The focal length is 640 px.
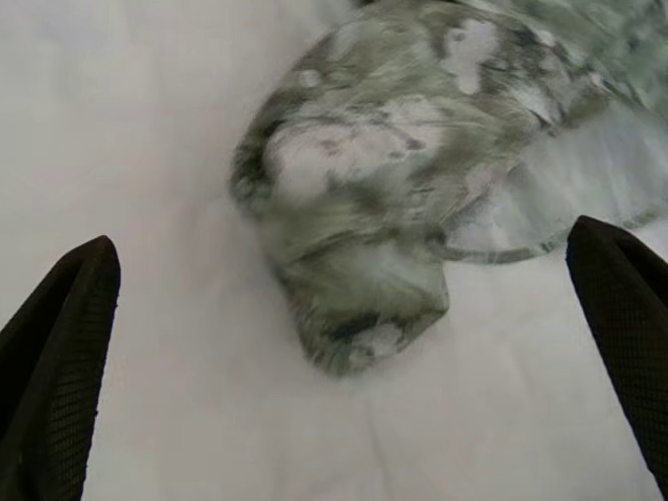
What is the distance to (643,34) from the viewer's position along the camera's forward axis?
583 mm

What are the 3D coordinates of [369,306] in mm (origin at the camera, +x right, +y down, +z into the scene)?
(19, 32, 365)

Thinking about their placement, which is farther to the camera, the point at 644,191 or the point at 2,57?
the point at 644,191

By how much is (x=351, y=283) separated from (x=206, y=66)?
21.3 cm

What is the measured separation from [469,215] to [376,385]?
0.145 meters

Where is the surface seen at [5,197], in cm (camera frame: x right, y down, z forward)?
(-19.9, -3.2, 37.6)

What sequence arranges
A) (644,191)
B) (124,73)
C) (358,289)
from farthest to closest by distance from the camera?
(644,191)
(124,73)
(358,289)

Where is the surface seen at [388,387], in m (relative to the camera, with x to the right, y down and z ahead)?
(0.034, 0.087, 0.409)

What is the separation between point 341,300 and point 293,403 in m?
0.077

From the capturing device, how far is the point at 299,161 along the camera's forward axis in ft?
1.059

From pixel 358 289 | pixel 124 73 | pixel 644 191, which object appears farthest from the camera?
pixel 644 191

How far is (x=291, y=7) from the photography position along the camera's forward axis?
0.515m

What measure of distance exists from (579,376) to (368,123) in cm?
24.4

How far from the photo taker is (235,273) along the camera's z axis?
1.337 feet

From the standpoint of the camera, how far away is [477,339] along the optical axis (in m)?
0.445

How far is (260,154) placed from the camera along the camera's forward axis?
41.2cm

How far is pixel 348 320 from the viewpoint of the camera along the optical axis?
0.361 metres

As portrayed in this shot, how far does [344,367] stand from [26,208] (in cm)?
21.6

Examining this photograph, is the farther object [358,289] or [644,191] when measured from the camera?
[644,191]

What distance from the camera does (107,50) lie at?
1.449 ft

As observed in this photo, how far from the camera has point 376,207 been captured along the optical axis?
13.80 inches

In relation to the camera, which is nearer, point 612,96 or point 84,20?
point 84,20

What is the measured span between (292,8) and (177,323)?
0.911ft
